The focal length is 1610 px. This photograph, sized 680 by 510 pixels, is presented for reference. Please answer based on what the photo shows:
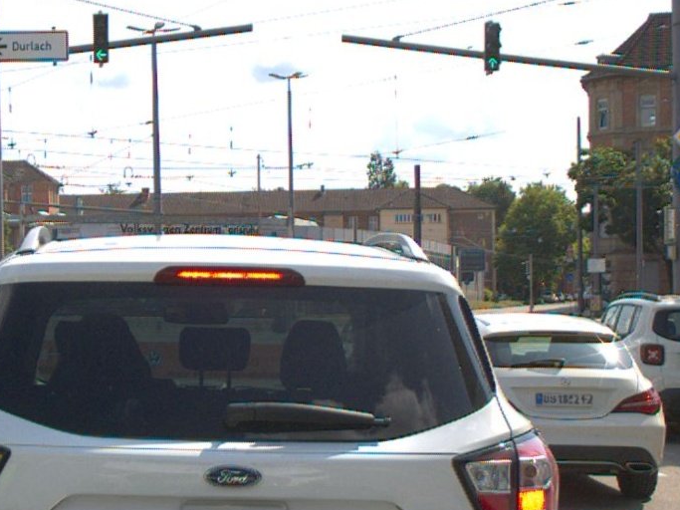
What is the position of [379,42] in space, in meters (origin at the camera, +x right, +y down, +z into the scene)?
(0.67, -3.56, 28.68)

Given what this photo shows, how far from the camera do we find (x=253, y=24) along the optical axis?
3108 centimetres

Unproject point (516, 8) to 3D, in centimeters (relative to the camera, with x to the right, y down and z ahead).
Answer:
(309, -415, 2911)

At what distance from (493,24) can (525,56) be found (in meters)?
0.85

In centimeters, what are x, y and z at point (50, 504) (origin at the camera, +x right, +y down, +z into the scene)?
(-65, 54, 357)

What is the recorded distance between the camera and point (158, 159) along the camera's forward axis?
76134 millimetres

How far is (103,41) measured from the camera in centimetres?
2748

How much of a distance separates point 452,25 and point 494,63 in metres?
0.98

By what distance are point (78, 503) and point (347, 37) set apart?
25.4 metres

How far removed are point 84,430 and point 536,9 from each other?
27.6 m

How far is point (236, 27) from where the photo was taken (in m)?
28.2

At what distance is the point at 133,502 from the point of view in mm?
3562

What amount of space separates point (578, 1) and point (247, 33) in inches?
246

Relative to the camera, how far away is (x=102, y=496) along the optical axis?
358cm

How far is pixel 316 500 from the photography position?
356 cm

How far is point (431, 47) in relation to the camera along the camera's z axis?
28.8 m

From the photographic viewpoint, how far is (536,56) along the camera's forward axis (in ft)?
95.7

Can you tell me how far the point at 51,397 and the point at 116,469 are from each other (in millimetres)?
214
